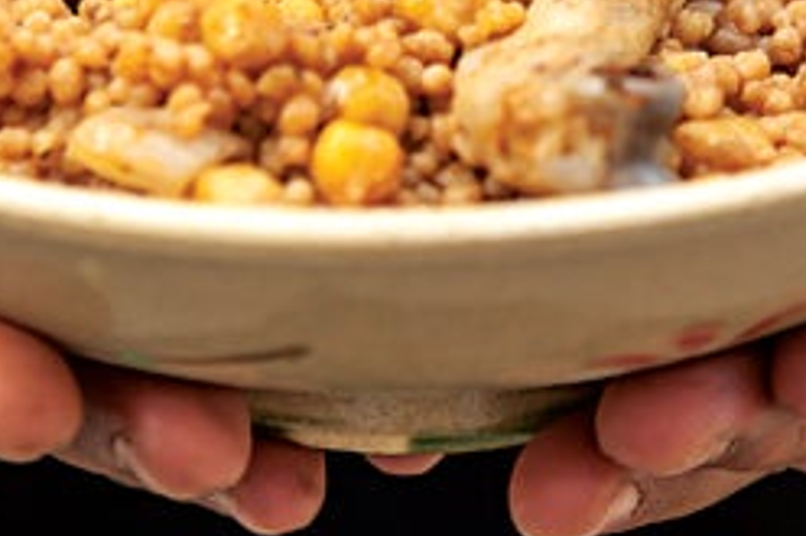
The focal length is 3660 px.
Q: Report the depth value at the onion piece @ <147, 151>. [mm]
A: 523
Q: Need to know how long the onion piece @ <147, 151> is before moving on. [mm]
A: 25
